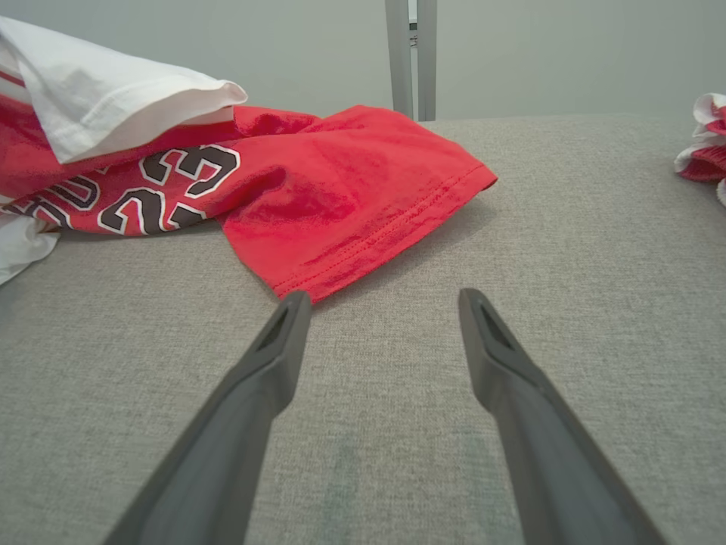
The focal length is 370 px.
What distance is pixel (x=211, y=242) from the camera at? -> 24.2 cm.
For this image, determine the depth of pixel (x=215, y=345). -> 18.4 cm.
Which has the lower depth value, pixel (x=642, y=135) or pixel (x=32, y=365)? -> Pixel (x=32, y=365).
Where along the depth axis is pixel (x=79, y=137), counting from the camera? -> 22.5 cm.
